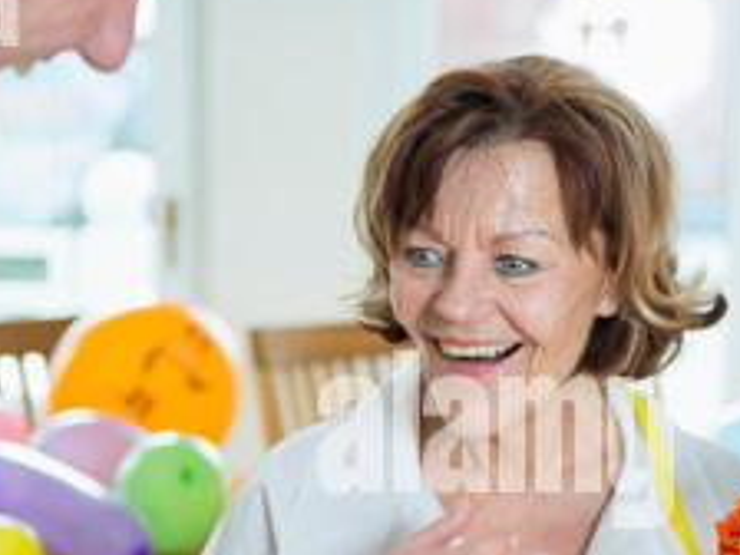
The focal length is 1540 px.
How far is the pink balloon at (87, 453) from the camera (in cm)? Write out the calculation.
Edge pixels: (46, 418), (125, 458)
Physical size ≈ 12.6 cm
Apparent size = √((125 - 46)² + (458 - 418)²) = 89 px
Depth = focal length · physical size / apparent size = 1540 · 12.6 / 89 = 218.0 cm
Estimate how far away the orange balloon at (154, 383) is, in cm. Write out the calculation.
Edge pixels: (53, 356), (240, 392)
Physical size ≈ 31.2 cm
Apparent size = √((240 - 53)² + (392 - 356)²) = 190 px
Depth = focal length · physical size / apparent size = 1540 · 31.2 / 190 = 252.9 cm
